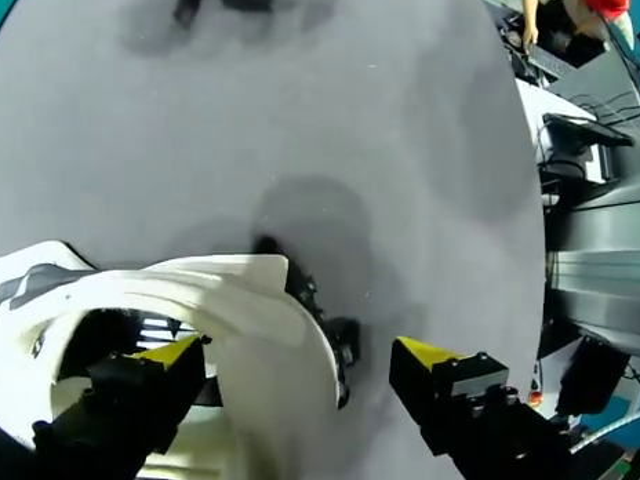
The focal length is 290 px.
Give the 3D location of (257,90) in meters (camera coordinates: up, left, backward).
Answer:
(0.094, 0.039, -0.164)

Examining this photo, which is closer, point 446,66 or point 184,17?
point 184,17

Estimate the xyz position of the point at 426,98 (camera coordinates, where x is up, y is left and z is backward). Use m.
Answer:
(0.101, -0.078, -0.182)

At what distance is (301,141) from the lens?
16.8cm

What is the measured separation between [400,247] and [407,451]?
15.9 centimetres

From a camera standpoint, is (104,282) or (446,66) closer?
(104,282)

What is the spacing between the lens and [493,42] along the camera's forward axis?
0.199 meters

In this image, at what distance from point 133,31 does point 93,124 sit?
86 mm

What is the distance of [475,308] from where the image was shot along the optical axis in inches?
7.22

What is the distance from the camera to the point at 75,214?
14.3 cm

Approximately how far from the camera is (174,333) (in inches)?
4.71

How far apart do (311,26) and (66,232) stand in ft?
0.738

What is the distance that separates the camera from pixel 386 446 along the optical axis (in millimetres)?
171

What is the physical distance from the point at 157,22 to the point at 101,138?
0.103 metres

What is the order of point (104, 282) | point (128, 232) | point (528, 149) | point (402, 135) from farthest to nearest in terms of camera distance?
point (528, 149) → point (402, 135) → point (128, 232) → point (104, 282)

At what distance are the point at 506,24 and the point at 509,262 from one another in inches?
74.29

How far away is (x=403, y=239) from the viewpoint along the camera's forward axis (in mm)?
176

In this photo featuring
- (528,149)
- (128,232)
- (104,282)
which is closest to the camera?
(104,282)

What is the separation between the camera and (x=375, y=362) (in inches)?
6.73

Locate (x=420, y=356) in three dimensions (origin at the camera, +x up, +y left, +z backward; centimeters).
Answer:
(-3.6, -3.1, -8.2)

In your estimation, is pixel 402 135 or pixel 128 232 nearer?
pixel 128 232

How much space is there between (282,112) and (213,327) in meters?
0.138

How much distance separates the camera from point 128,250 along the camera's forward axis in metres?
0.150
